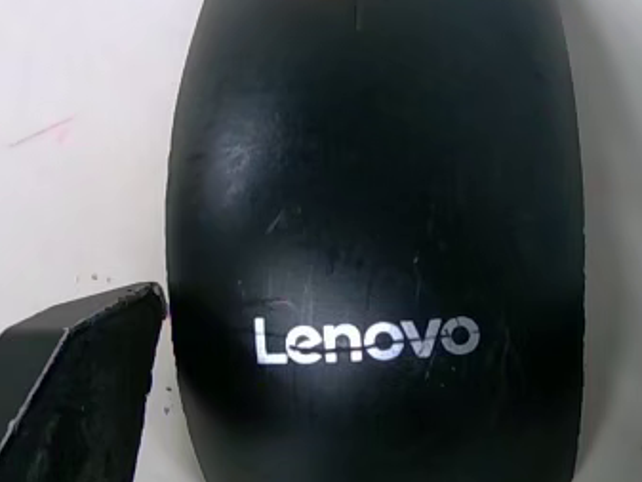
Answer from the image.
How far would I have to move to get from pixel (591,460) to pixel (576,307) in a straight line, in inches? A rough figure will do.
1in.
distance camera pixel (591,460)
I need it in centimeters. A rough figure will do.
10cm.
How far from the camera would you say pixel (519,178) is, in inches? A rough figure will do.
4in.
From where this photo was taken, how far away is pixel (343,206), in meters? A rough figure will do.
0.09m.
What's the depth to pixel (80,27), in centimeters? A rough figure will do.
14cm.
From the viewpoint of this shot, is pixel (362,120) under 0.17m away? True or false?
True.
